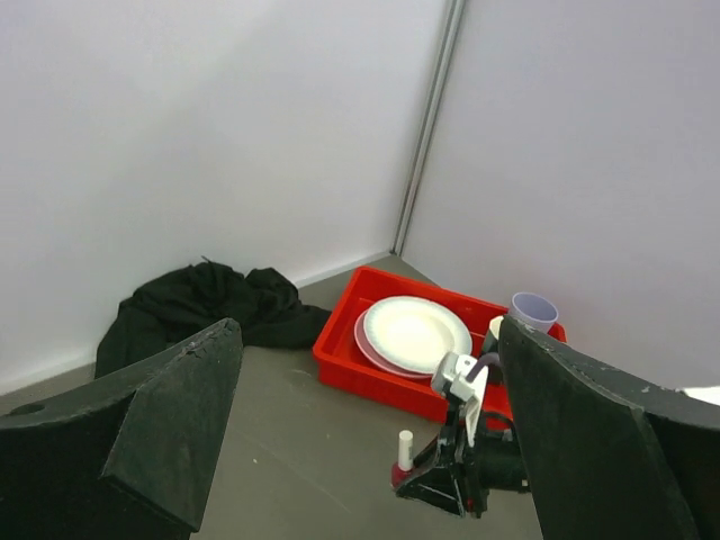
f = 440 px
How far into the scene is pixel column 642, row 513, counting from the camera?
about 2.7 inches

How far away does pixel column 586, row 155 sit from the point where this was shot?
about 30.7 inches

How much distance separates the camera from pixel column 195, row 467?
about 4.4 inches

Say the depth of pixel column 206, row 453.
about 4.7 inches

